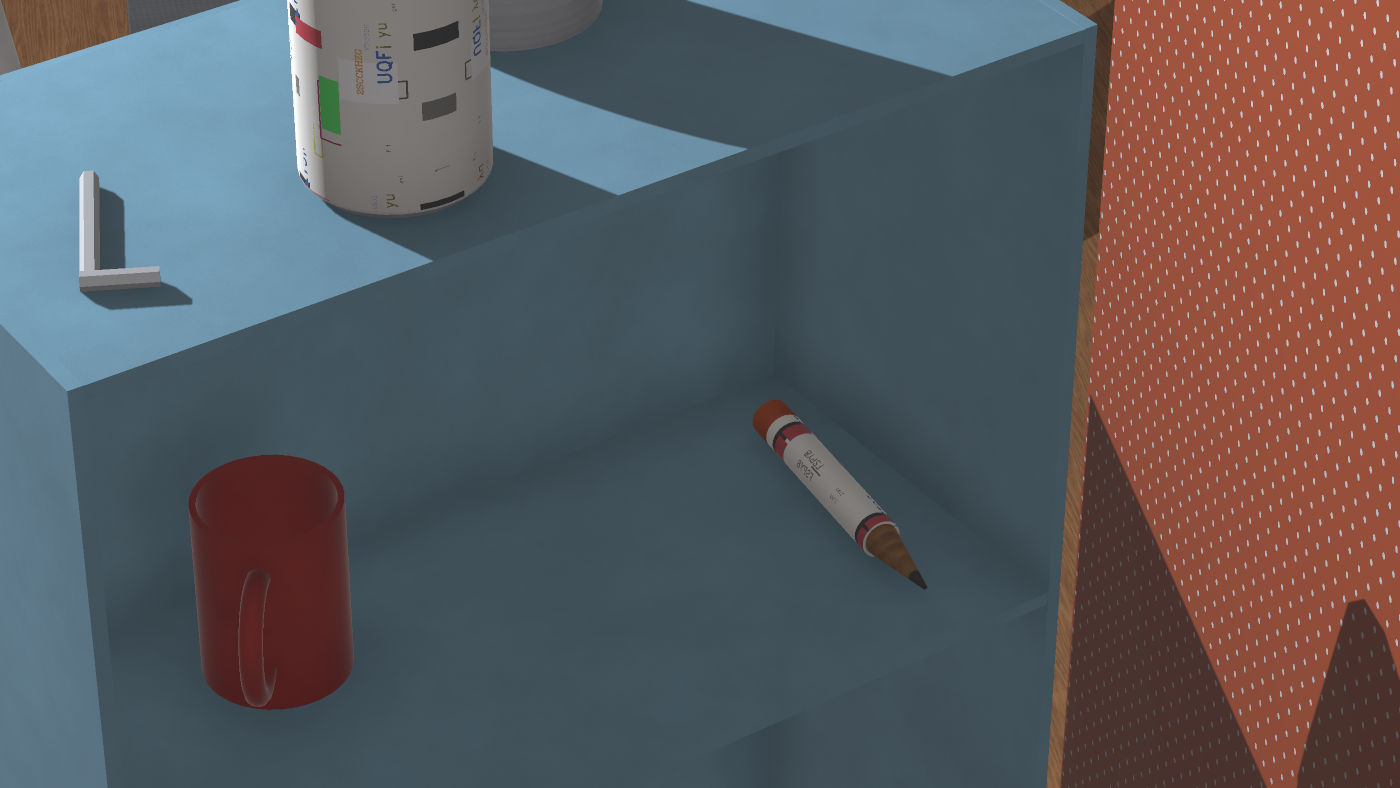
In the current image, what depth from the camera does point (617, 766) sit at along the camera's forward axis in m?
1.704

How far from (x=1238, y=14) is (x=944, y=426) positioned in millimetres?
681

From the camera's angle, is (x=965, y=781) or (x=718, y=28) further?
(x=965, y=781)

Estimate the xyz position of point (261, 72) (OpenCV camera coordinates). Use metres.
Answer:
(-0.173, -0.127, 1.612)

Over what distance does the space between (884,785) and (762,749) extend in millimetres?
105

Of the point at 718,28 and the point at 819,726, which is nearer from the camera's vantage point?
the point at 718,28

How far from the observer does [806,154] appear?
6.085ft

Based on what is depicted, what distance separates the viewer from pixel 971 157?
1.742m

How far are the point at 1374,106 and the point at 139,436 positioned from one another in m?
0.776

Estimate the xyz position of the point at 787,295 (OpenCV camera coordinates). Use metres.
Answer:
(0.041, -0.046, 1.910)

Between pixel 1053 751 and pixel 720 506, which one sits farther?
pixel 1053 751

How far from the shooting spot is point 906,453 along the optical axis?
1866mm

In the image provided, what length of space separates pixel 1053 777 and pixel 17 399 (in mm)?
2151

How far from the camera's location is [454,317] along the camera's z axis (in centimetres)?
180.7

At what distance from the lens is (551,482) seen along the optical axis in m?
1.871

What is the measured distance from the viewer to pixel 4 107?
1589 millimetres

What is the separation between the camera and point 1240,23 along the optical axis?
2.430m

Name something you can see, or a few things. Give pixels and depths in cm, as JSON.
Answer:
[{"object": "mug", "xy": [272, 581], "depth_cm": 169.6}]
